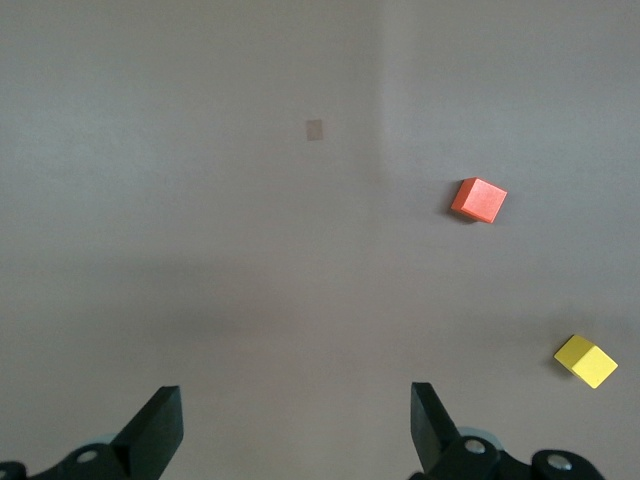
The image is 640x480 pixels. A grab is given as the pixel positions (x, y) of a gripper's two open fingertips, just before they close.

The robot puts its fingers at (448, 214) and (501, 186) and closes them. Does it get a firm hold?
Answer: Yes

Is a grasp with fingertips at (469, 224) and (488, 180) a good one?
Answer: Yes

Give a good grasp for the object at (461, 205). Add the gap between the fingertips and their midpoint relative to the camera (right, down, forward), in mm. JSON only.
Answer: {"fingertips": [[467, 224], [482, 176]], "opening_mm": 73, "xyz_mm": [224, -65, 570]}

